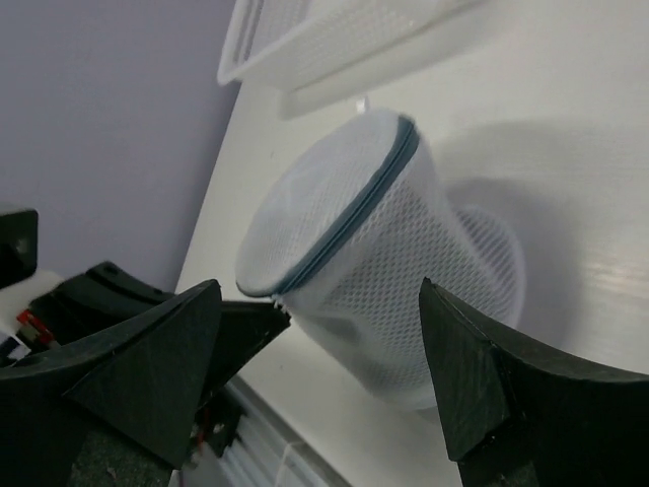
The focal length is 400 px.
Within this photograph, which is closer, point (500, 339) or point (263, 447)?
point (500, 339)

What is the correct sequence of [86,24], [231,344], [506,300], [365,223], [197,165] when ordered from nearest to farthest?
[365,223]
[231,344]
[506,300]
[86,24]
[197,165]

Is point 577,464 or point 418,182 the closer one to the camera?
point 577,464

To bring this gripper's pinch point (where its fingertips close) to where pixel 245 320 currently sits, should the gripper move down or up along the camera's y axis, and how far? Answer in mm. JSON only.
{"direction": "down", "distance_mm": 26}

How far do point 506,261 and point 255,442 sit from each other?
0.361 metres

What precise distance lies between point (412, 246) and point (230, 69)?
0.476 metres

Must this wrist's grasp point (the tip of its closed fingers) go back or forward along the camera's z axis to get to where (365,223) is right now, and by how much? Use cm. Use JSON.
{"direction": "forward", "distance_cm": 4.6}

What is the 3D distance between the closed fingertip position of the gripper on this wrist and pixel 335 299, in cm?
6.6

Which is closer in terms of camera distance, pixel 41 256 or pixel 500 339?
pixel 500 339

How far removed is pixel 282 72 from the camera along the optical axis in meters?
0.528

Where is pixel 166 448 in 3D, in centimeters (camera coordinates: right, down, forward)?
(-4.3, 5.4, 10.3)

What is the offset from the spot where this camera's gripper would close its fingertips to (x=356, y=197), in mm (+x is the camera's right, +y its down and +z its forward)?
(17, -40, 48)

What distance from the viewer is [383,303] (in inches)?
8.60

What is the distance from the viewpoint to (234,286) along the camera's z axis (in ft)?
1.951

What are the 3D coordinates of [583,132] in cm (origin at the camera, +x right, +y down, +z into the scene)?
(17.3, -7.5, 27.2)

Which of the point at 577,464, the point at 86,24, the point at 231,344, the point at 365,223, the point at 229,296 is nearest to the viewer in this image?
the point at 577,464

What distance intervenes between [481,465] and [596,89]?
284mm

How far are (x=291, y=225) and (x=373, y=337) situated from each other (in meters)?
0.080

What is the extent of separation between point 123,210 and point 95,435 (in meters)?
0.749

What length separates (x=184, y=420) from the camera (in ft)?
0.375

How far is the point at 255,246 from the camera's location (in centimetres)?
26.0

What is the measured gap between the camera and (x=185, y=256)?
0.812 metres

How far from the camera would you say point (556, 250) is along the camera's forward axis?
266 mm

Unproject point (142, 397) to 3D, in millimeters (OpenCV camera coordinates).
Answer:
(-43, 35, 90)

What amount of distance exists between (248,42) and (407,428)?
0.564m

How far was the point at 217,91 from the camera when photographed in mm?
803

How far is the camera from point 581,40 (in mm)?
290
